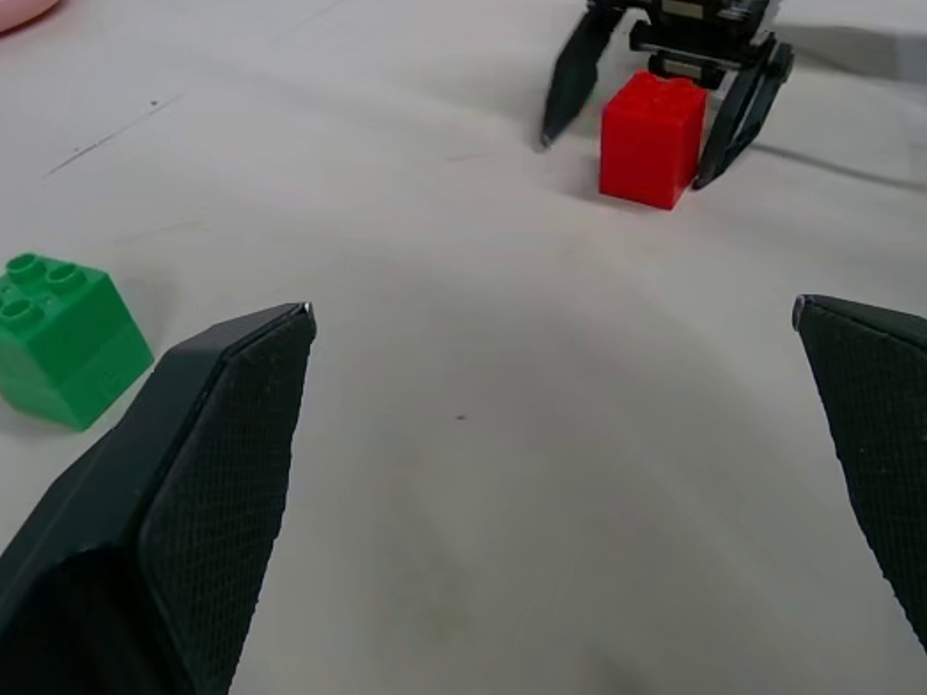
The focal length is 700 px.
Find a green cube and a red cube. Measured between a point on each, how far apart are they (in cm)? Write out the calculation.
Green cube: at (36, 339), depth ≈ 18.6 cm
Red cube: at (651, 139), depth ≈ 25.4 cm
Difference across the image ≈ 19.2 cm
Depth difference = 25.4 - 18.6 = 6.8 cm
Distance = √(difference across the image² + depth difference²) = √(19.2² + 6.8²) = 20.4 cm
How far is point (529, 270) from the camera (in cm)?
24.7
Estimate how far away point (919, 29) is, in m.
0.392
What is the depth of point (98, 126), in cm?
36.5
